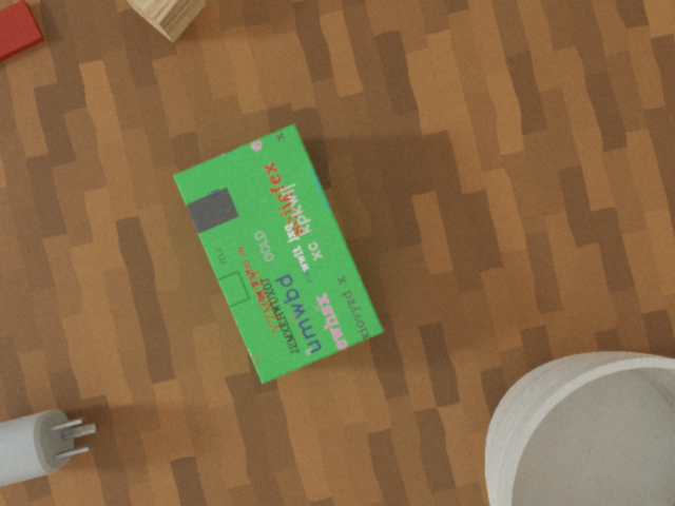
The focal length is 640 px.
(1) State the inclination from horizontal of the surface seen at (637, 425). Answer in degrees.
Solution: 0
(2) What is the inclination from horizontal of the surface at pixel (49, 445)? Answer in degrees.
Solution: 90
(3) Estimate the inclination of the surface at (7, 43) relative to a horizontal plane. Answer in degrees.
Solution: 0
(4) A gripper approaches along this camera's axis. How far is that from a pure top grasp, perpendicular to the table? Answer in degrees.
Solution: 1
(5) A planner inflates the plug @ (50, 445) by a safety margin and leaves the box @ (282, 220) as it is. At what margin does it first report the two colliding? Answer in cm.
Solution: 8.3
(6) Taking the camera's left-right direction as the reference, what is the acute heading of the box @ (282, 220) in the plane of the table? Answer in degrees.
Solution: 67
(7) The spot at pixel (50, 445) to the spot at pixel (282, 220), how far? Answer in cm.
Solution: 14.5
